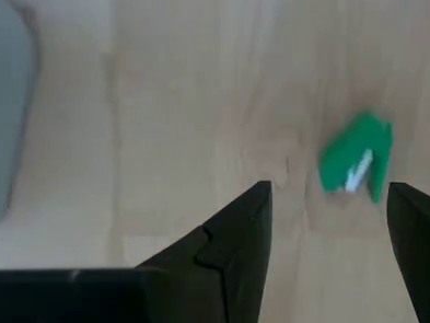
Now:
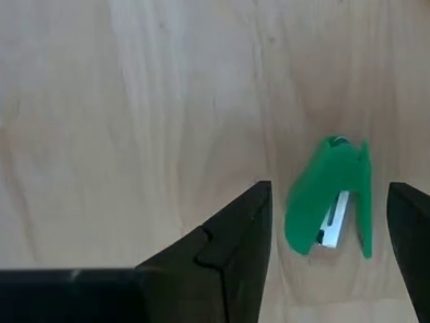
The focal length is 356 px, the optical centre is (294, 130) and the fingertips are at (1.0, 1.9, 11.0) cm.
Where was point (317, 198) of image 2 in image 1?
[347, 153]
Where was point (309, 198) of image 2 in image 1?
[341, 153]
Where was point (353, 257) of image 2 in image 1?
[361, 204]
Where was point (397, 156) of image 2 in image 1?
[409, 136]
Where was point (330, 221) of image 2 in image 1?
[355, 171]
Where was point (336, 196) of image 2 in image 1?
[362, 153]
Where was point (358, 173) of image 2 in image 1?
[381, 142]
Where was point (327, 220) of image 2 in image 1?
[352, 170]
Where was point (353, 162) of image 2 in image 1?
[379, 134]
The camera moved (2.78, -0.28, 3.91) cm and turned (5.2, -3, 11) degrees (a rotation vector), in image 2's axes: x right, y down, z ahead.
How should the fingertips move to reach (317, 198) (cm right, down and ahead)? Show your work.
Same point in image 1: (347, 153)
Lens distortion: small
With the camera's turn undone = (347, 153) rotated by (-5.2, 3, -11) degrees = (373, 173)
Shift in x = 373 − 317 = 56 px
Pixels from centre = 373 − 294 = 79 px
Depth = (focal length × move right − pixels from centre × move ahead) ÷ shift = (356 × 2.78 − 79 × 3.91) ÷ 56 = (989.68 − 308.89) ÷ 56 = 680.79 ÷ 56 = 12.2 cm
Right of the camera = (x − centre x) × depth ÷ focal length = (317 − 294) × 12.2 ÷ 356 = 0.8 cm
Down from the camera = (y − centre y) × depth ÷ focal length = (198 − 130) × 12.2 ÷ 356 = 2.3 cm
Offset = (right, down, depth) − fingertips = (0.8, 2.3, 12.2) − (1.0, 1.9, 11.0) = (-0.2, 0.4, 1.2) cm
Would closing now pinch that exact spot? maybe
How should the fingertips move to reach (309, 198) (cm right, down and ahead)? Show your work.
Same point in image 1: (341, 153)
Lens distortion: small
With the camera's turn undone = (341, 153) rotated by (-5.2, 3, -11) degrees = (367, 174)
Shift in x = 367 − 309 = 58 px
Pixels from centre = 367 − 294 = 73 px
Depth = (focal length × move right − pixels from centre × move ahead) ÷ shift = (356 × 2.78 − 73 × 3.91) ÷ 58 = (989.68 − 285.43) ÷ 58 = 704.25 ÷ 58 = 12.1 cm
Right of the camera = (x − centre x) × depth ÷ focal length = (309 − 294) × 12.1 ÷ 356 = 0.5 cm
Down from the camera = (y − centre y) × depth ÷ focal length = (198 − 130) × 12.1 ÷ 356 = 2.3 cm
Offset = (right, down, depth) − fingertips = (0.5, 2.3, 12.1) − (1.0, 1.9, 11.0) = (-0.5, 0.4, 1.1) cm
Would closing now pinch that exact spot? maybe
